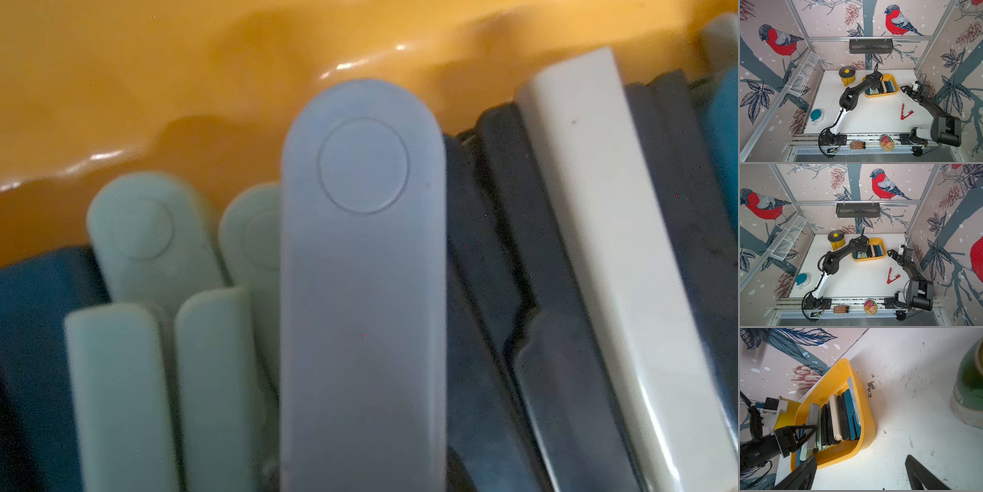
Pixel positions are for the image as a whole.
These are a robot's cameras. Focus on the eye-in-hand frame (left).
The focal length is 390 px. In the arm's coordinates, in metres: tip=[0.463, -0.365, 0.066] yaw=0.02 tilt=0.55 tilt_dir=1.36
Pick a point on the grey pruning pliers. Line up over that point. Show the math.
Grey pruning pliers: at (361, 295)
Going straight down, the gripper lands at: (367, 465)
Gap right in the picture ≈ -0.005 m
Gap up in the picture ≈ 0.040 m
Picture right, in the arm's axes = (cos(yaw), sin(yaw)) = (cos(0.02), sin(0.02)) = (1.000, 0.020)
Picture up, in the arm's axes = (-sin(yaw), cos(yaw)) = (-0.020, 1.000)
Move = gap right * picture right + gap up * picture up = -0.005 * (1.000, 0.020) + 0.040 * (-0.020, 1.000) = (-0.006, 0.040) m
Goal = tip + move = (0.463, -0.365) + (-0.006, 0.040) = (0.457, -0.325) m
Distance to move = sqrt((-0.006)^2 + 0.040^2) = 0.040 m
Already lined up (within 0.02 m)? 0.040 >= 0.02, so no
